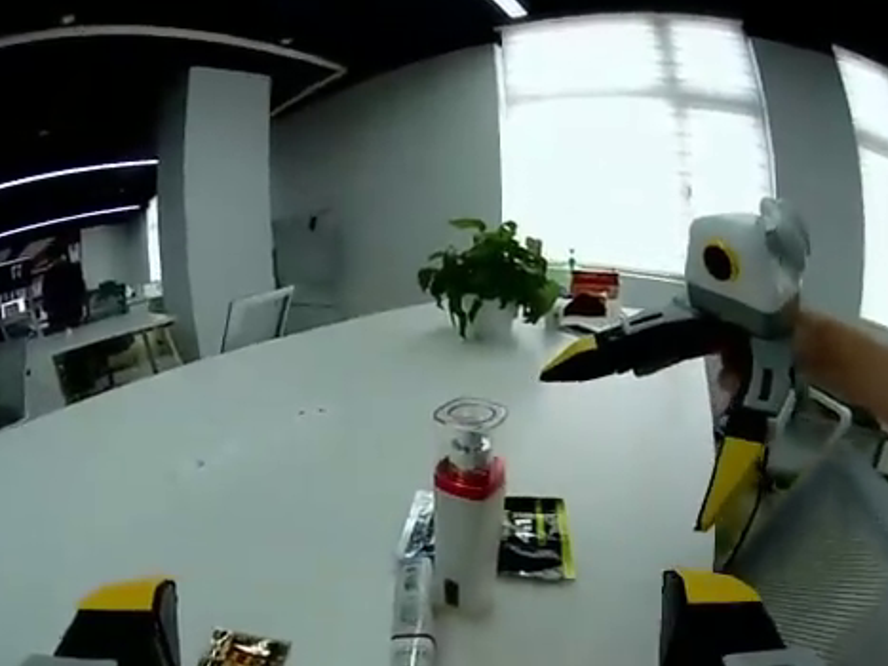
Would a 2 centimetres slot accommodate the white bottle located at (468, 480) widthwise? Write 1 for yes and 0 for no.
0
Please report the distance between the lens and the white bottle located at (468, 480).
23.0 centimetres.
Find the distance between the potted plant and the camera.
96.7 centimetres.
